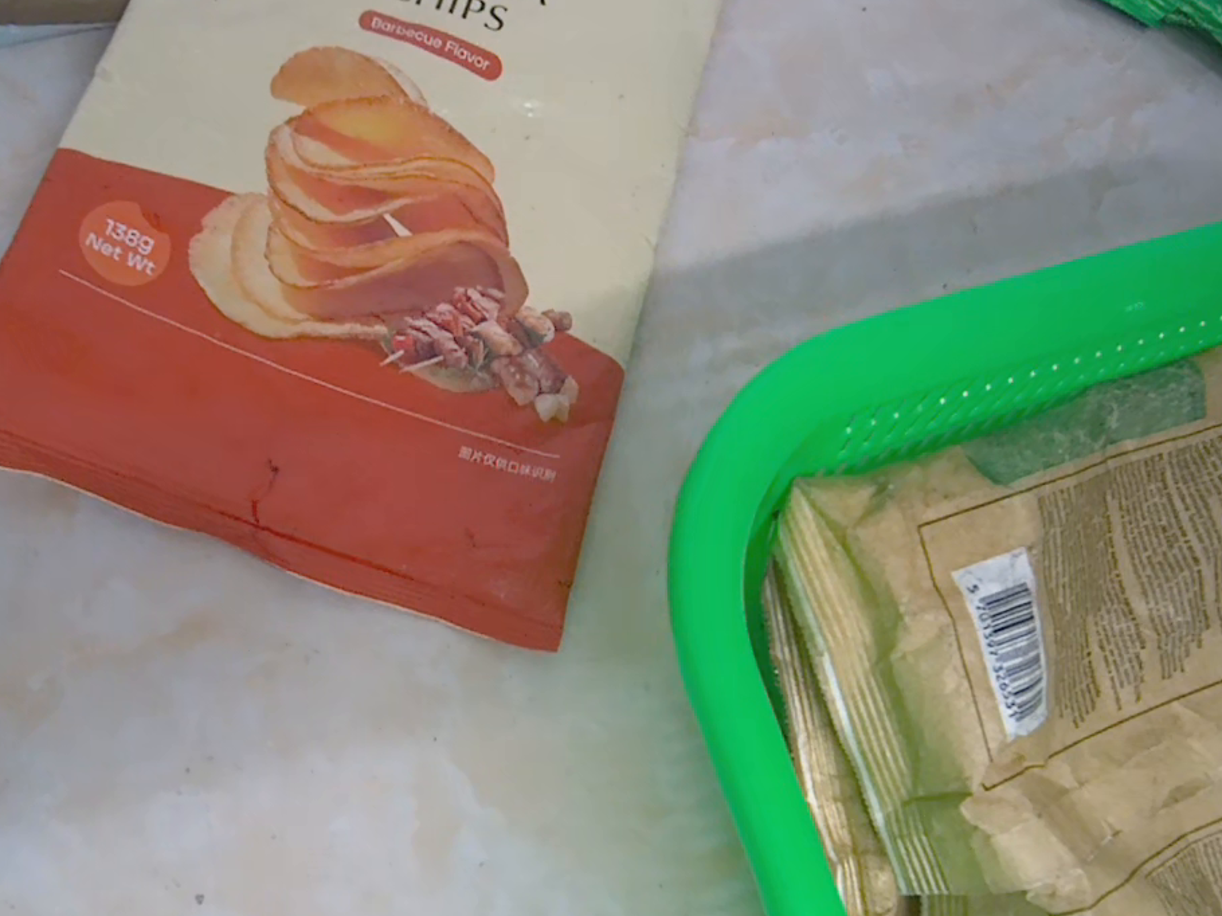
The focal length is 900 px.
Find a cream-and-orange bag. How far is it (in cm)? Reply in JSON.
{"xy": [305, 320], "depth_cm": 28.0}
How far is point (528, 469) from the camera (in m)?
0.284
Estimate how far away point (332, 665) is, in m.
0.273
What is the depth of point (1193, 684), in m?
0.249
